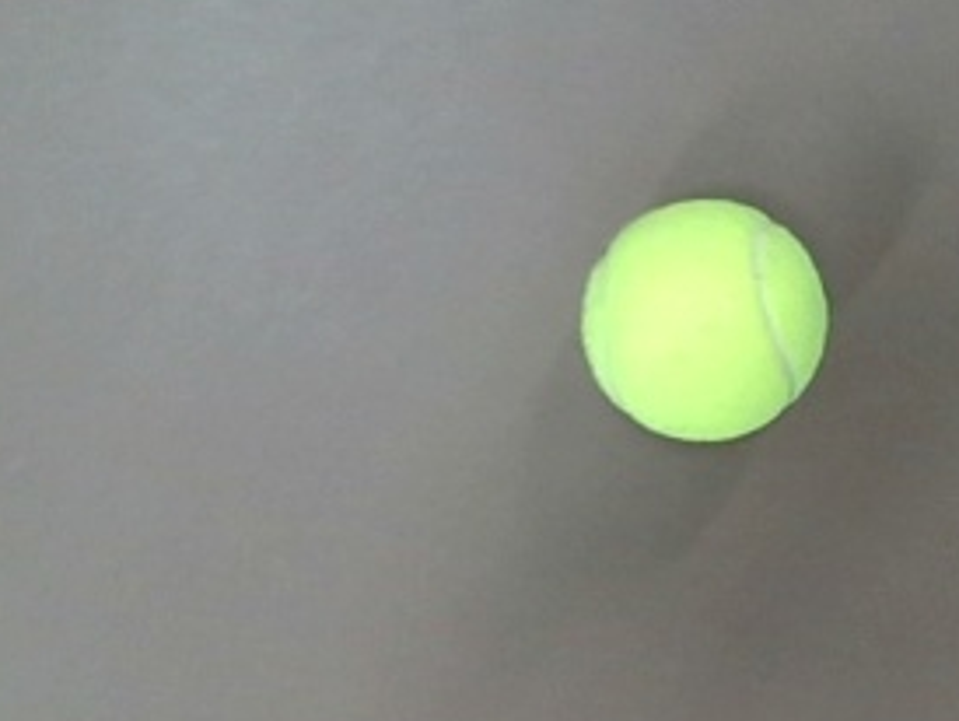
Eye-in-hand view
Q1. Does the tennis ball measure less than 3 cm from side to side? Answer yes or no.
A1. No

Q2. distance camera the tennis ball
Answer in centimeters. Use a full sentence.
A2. The depth of the tennis ball is 33.7 cm.

